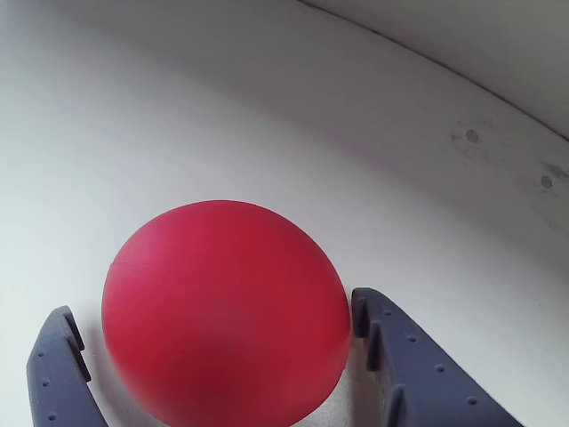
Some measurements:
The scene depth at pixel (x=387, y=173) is 6.5 inches.
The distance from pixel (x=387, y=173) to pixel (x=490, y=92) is 2.4 inches.
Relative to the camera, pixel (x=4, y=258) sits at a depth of 5.6 inches.
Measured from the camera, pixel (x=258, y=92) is 7.0 inches away.
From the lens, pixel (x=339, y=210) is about 6.2 inches away.
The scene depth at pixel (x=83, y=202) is 6.2 inches.
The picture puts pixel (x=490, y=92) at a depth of 7.2 inches.
